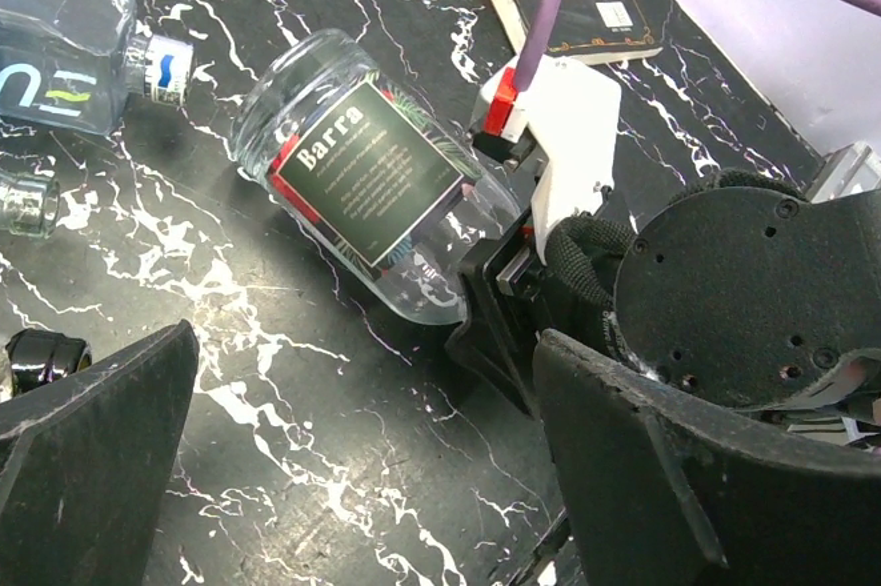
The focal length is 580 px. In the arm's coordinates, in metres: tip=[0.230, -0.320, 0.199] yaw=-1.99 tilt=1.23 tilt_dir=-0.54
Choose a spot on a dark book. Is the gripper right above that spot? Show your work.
Dark book: pixel (605, 32)
Going straight down, the gripper lands at: (259, 410)
Gap right in the image ~ 0.259 m
Gap up in the image ~ 0.307 m
Image right, in the arm's axes = (cos(yaw), sin(yaw)) = (cos(-1.99), sin(-1.99)) = (-0.407, -0.913)
Image up, in the arm's axes = (-sin(yaw), cos(yaw)) = (0.913, -0.407)
Move = gap right * image right + gap up * image up = 0.259 * (-0.407, -0.913) + 0.307 * (0.913, -0.407) = (0.175, -0.361) m
New position = tip + move = (0.230, -0.320) + (0.175, -0.361) = (0.405, -0.681) m
Distance to move = sqrt(0.175**2 + (-0.361)**2) = 0.401 m
Lined up (within 0.02 m)? 0.401 >= 0.02, so no
